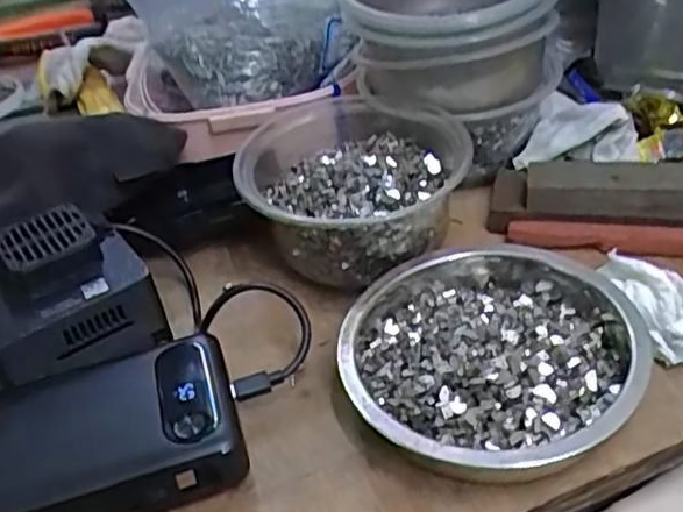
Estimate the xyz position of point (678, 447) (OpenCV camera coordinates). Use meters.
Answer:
(0.132, 0.075, 0.294)

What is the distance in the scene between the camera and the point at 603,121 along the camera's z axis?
394mm

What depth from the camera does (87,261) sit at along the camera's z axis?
0.36 metres

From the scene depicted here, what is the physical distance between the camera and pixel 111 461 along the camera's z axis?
0.29 metres

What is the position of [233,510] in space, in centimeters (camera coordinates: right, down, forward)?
(-4.2, 9.9, 29.6)

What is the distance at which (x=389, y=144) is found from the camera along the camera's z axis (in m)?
0.40

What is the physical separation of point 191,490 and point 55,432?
0.06 m

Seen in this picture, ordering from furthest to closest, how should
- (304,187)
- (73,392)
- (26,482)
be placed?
1. (304,187)
2. (73,392)
3. (26,482)

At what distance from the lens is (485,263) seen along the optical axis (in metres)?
0.36

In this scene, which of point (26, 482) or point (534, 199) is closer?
point (26, 482)

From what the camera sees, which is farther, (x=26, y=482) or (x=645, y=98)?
(x=645, y=98)

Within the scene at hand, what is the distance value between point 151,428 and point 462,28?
23.2 centimetres

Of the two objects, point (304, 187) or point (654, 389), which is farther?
point (304, 187)

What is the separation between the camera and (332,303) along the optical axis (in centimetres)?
38.5

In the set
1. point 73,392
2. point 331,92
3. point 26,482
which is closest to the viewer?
point 26,482

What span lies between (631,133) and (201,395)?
25.5 centimetres

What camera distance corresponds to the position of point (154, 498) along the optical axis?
29.3 centimetres

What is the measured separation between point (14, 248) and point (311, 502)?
0.18 meters

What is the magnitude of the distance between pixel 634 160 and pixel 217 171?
0.23 meters

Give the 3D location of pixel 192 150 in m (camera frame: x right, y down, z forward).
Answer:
(-0.086, -0.061, 0.442)

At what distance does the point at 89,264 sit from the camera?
0.36 metres

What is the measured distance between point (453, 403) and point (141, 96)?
298 mm

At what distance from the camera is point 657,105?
15.84 inches
